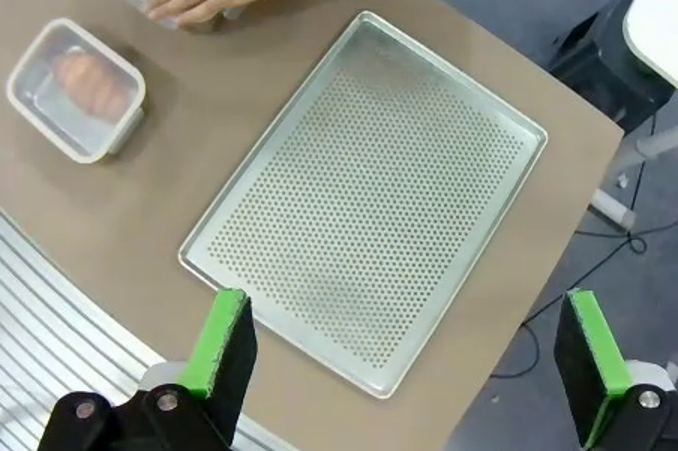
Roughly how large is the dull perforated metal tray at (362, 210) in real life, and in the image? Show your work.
True size ≈ 40.9 cm
Opposite edges: (277, 333), (457, 69)
Size in pixels = √((457 − 277)² + (333 − 69)²) = 320 px
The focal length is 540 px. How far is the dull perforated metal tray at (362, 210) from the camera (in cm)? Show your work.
Depth = focal length × true size ÷ size in pixels = 540 × 40.9 ÷ 320 = 69.0 cm
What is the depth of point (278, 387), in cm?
59.9
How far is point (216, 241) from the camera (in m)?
0.626
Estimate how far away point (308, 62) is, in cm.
69.6
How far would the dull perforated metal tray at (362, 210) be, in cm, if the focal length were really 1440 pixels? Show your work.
Depth = focal length × true size ÷ size in pixels = 1440 × 40.9 ÷ 320 = 184.1 cm
